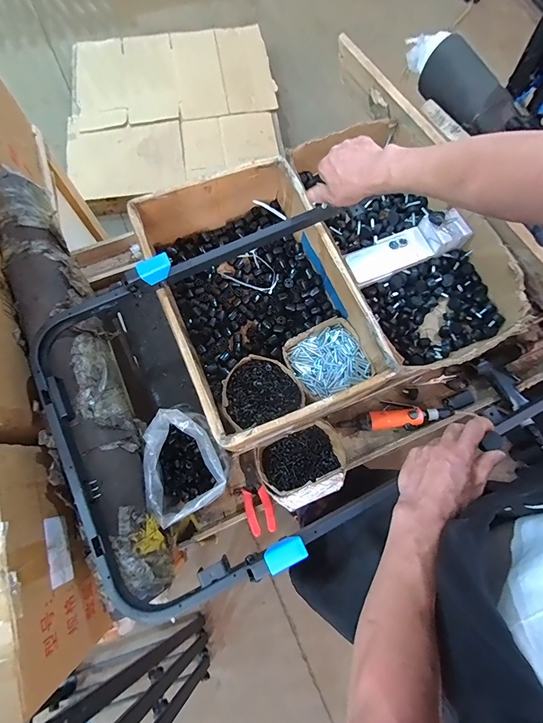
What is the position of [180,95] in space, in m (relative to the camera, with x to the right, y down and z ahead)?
(-0.454, -1.326, 1.753)

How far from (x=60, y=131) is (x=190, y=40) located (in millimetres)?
851

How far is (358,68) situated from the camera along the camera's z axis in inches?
34.02

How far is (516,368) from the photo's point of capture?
0.87 m

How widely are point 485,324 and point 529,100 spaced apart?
1.840 ft

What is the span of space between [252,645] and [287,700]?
0.19 m

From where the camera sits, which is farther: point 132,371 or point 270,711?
point 270,711

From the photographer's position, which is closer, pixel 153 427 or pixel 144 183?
pixel 153 427

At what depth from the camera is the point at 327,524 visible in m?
0.51

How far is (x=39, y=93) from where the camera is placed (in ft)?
6.87

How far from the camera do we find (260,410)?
703 mm

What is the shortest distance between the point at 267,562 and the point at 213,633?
1.07m

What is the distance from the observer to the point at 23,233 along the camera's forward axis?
664 mm

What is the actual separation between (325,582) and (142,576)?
0.40 m

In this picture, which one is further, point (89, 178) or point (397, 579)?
point (89, 178)

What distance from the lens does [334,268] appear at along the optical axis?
2.293ft

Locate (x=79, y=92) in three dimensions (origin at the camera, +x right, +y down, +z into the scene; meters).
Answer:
(-0.963, -1.355, 1.770)

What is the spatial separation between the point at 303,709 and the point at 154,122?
246.9 centimetres

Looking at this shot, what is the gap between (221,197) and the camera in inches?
30.98

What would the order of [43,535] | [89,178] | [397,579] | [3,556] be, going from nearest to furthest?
[397,579], [3,556], [43,535], [89,178]

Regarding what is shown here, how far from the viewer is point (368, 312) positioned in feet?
2.14

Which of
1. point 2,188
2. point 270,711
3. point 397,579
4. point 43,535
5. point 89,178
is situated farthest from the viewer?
point 89,178

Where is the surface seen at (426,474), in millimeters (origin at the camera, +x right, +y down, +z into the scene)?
(210, 153, 477)
